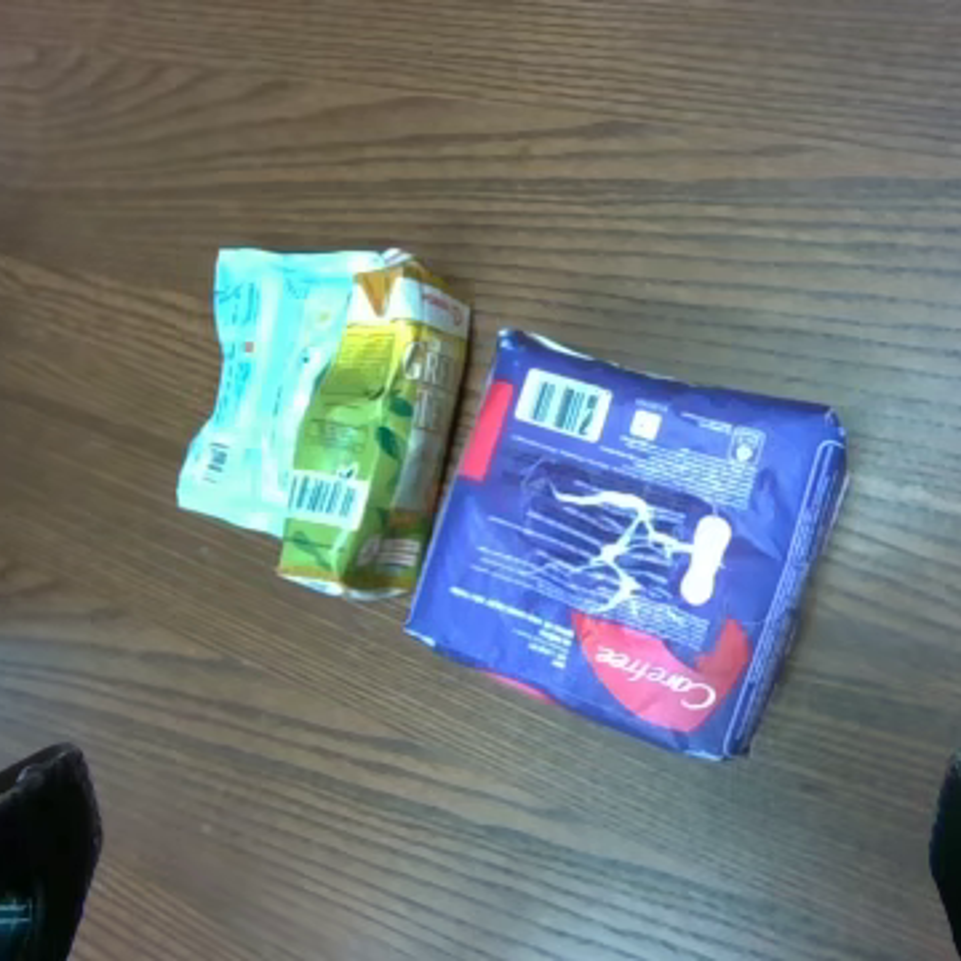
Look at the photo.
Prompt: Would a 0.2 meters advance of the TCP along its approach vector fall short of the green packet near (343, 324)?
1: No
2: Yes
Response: 2

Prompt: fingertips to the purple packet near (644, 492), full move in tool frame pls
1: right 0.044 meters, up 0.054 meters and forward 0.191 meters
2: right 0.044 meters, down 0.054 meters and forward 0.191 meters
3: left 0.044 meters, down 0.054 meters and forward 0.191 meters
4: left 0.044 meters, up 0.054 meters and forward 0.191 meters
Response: 2

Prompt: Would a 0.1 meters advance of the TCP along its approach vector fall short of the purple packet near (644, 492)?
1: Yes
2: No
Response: 1

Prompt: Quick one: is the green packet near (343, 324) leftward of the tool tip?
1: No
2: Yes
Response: 2

